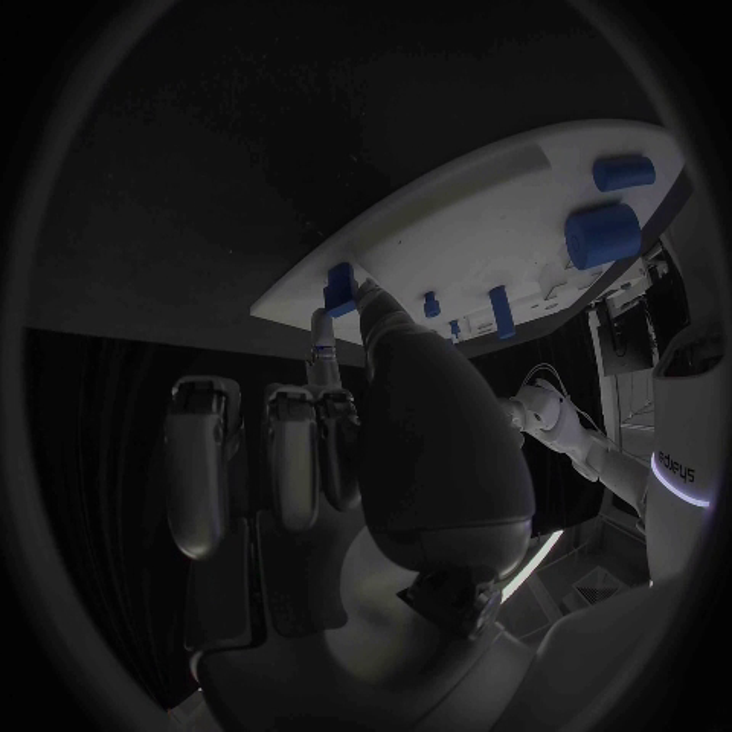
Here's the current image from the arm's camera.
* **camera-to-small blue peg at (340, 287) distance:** 131 millimeters
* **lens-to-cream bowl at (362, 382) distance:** no cream bowl in view
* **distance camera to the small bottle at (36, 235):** not found
